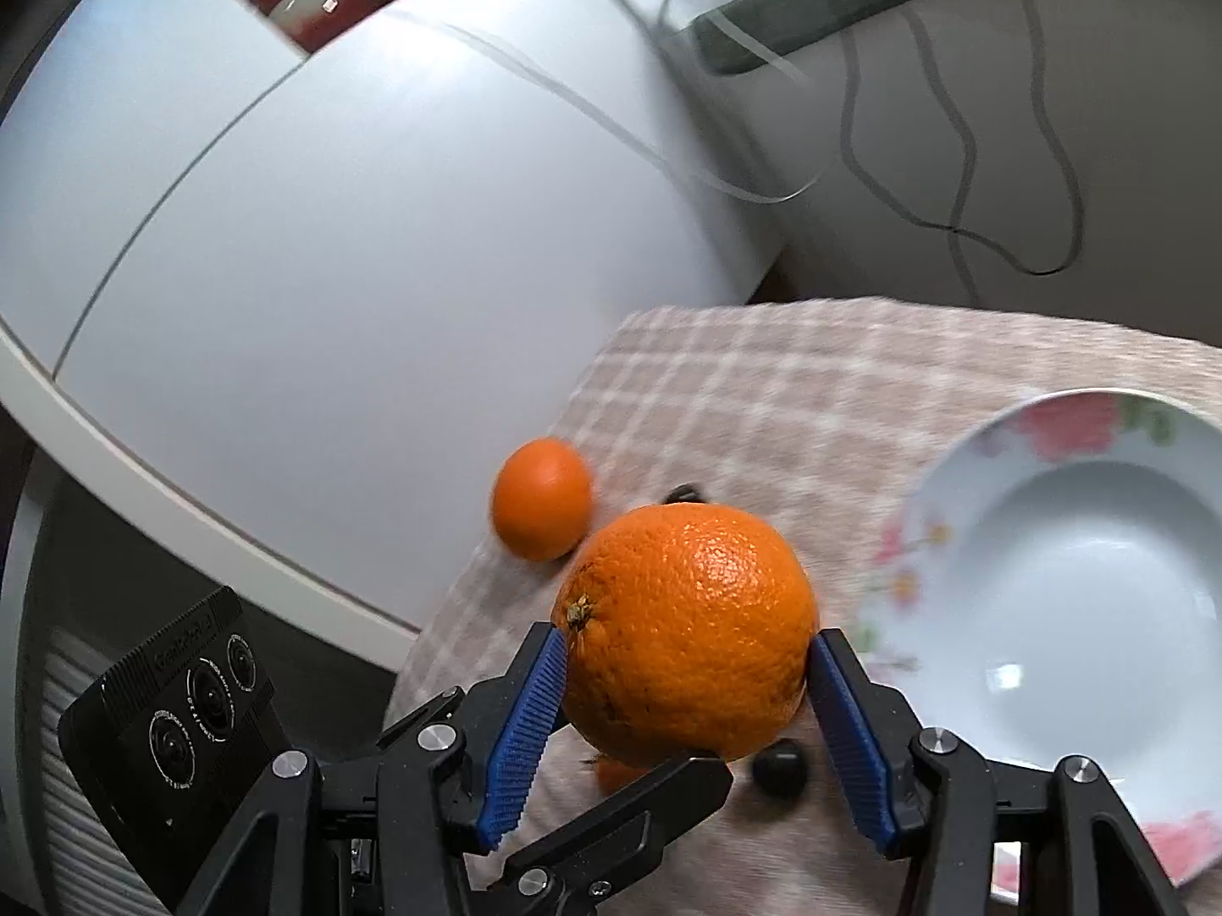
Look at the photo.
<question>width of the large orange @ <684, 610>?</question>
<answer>about 5.7 centimetres</answer>
